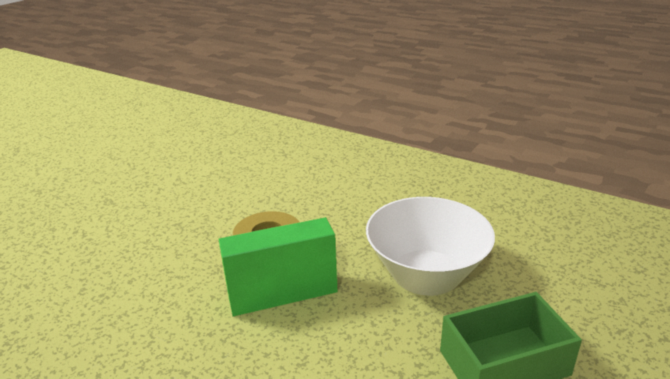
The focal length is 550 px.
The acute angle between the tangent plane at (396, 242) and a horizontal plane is 62 degrees.
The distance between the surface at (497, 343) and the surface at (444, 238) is 129 millimetres.
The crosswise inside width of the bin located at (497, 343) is 48 millimetres.
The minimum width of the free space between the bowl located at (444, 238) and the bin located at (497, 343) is 36 millimetres.
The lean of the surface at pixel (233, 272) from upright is 0 degrees.
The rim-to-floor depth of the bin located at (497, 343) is 35 millimetres.
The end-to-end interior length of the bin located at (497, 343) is 76 millimetres.
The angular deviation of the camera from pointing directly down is 59 degrees.
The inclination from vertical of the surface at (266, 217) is 89 degrees.
